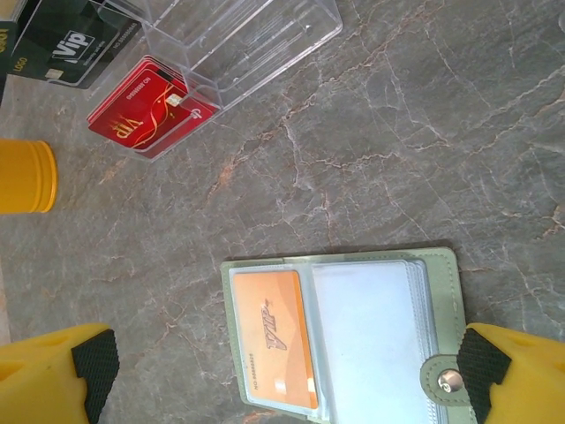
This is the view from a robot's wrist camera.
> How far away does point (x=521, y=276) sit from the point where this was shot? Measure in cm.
~15.0cm
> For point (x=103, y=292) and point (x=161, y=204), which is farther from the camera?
point (x=103, y=292)
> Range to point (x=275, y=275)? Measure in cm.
~22.1cm
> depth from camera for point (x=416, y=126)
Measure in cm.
~17.2cm
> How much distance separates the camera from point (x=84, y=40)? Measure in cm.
~22.1cm
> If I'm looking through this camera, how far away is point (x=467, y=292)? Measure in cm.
~16.3cm
